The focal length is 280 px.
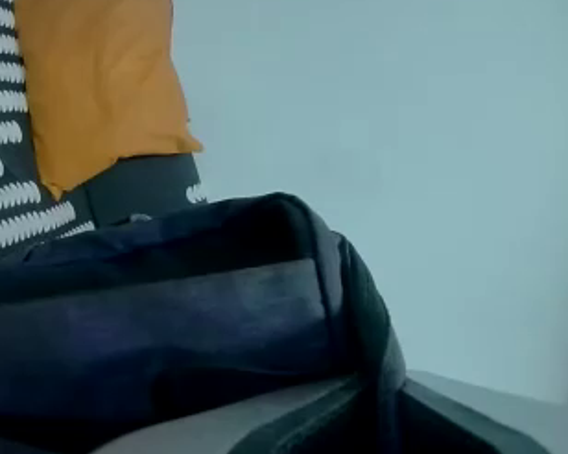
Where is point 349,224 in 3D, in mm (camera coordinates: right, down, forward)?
(217, -10, 918)

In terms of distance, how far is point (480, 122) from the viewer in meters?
0.777

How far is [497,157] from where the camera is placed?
2.663 feet

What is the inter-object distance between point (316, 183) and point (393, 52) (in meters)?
0.478

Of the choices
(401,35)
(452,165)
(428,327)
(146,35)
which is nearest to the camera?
(146,35)

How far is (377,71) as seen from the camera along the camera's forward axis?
29.52 inches

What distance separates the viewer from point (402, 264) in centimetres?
96.7

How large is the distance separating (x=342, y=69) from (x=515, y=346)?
166.5cm

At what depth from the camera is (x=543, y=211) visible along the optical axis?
0.868m

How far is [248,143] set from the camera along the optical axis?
84.1cm

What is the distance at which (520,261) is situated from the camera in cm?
95.4

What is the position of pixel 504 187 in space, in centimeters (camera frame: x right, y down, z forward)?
(83.9, -16.8, 84.7)

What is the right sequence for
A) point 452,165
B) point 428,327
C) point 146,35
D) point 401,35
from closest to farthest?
1. point 146,35
2. point 401,35
3. point 452,165
4. point 428,327

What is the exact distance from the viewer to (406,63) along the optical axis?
28.91 inches

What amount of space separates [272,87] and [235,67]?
121 millimetres

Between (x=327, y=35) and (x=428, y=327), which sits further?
(x=428, y=327)

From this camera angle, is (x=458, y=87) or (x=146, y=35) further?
(x=458, y=87)

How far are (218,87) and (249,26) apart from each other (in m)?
0.194

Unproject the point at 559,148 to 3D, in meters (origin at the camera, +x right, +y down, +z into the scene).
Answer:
(1.125, -0.361, 0.771)

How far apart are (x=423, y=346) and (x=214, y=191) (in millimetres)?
1087

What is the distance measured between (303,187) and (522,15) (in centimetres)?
103.9

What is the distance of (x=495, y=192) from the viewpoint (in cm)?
85.8
